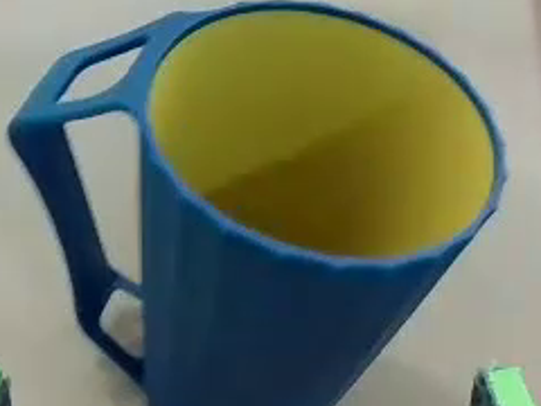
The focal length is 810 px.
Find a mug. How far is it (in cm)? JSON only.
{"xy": [323, 161], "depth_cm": 21.8}
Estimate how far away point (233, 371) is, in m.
0.184
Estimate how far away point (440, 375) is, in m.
0.265
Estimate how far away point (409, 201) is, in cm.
20.2
